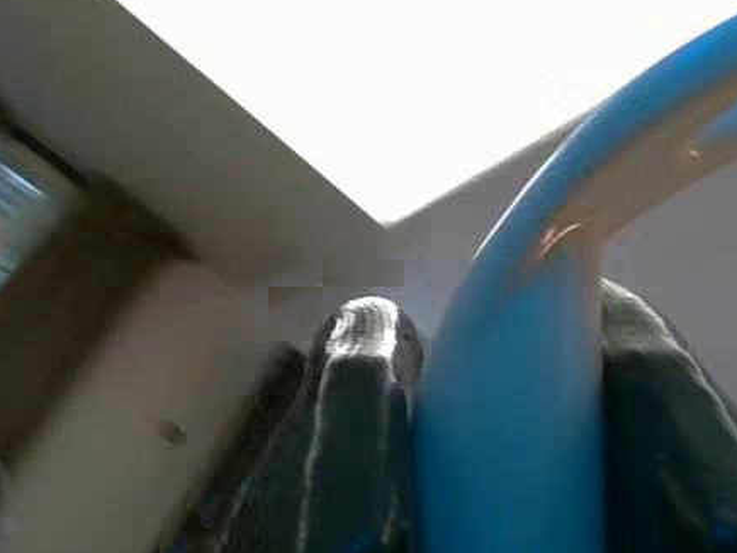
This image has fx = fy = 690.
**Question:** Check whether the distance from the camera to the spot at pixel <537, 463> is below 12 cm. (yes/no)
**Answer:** yes

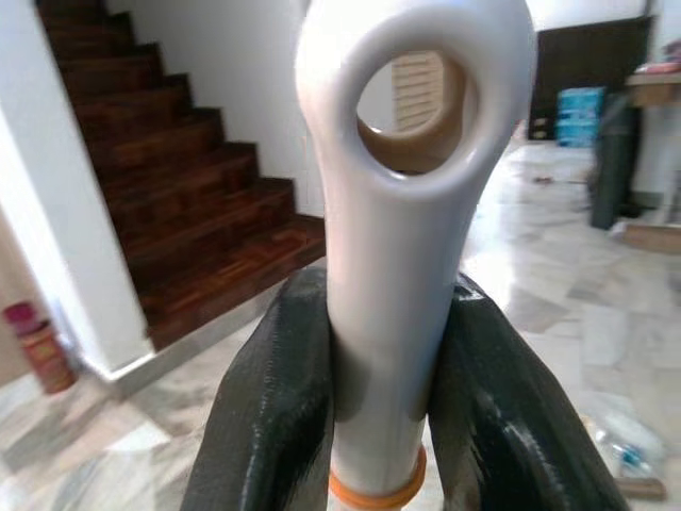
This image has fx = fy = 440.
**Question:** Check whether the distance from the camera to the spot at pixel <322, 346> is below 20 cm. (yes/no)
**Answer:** yes

